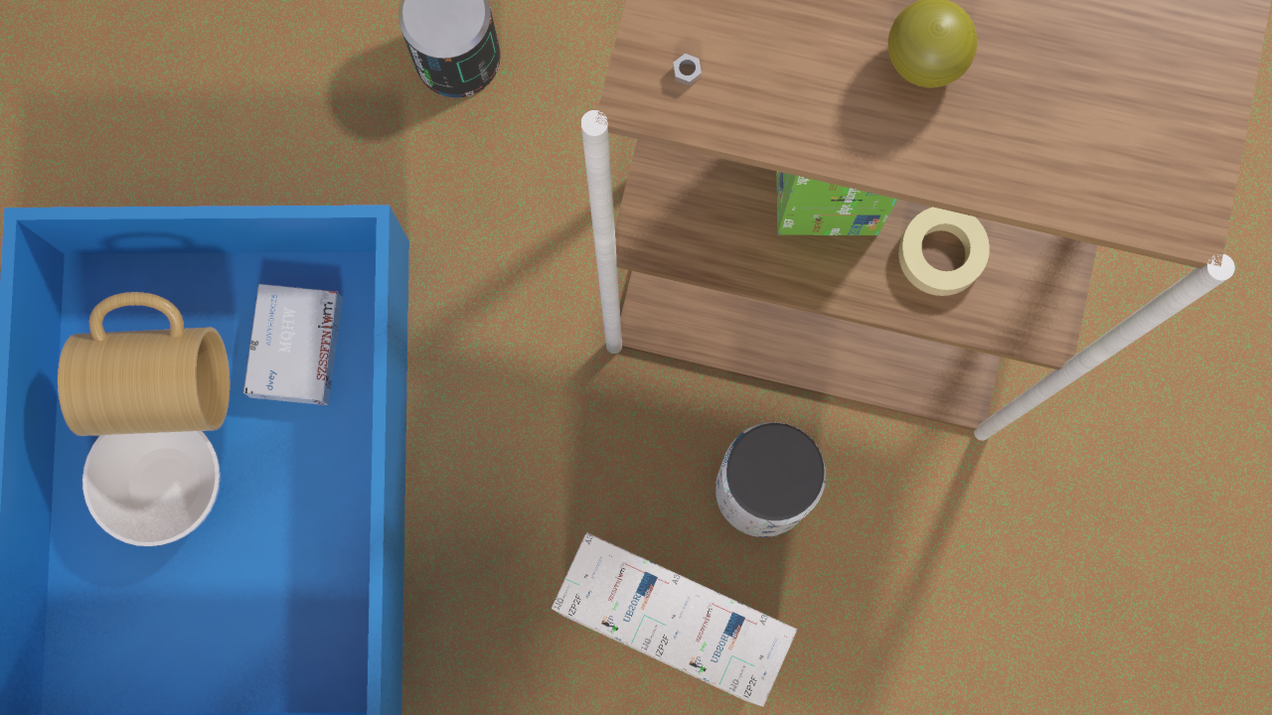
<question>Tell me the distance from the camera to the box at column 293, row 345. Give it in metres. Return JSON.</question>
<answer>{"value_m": 1.46}</answer>
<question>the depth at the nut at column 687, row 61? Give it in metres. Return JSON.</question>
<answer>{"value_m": 0.88}</answer>
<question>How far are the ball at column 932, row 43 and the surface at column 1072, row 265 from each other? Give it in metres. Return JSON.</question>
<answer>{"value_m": 0.38}</answer>
